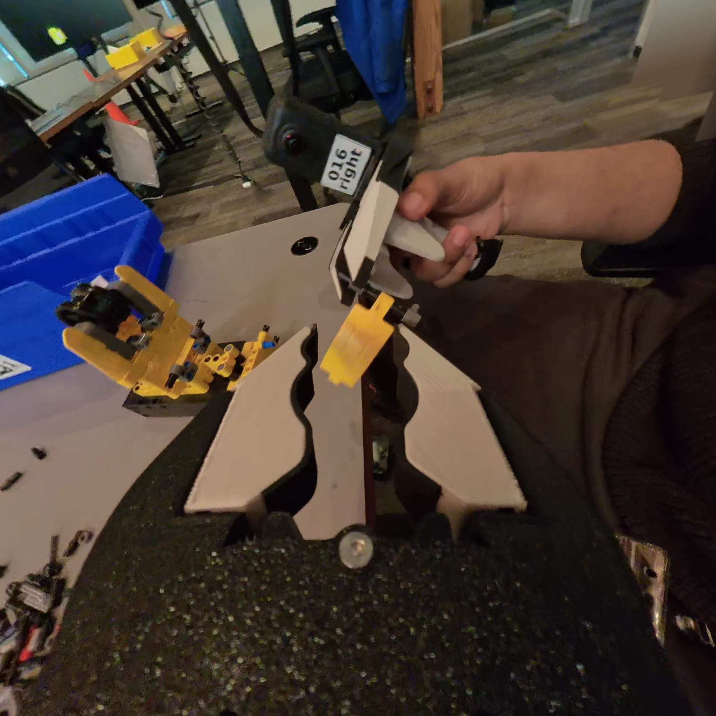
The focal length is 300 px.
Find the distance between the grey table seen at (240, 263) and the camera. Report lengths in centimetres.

Approximately 37.3 centimetres.

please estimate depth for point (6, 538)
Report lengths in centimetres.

Approximately 23.4 centimetres.

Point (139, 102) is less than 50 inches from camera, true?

Nope.

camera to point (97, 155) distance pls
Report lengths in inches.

Approximately 87.2 inches.

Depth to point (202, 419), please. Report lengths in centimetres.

Approximately 8.3 centimetres.

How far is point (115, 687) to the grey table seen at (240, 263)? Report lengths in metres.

Approximately 0.388 metres.

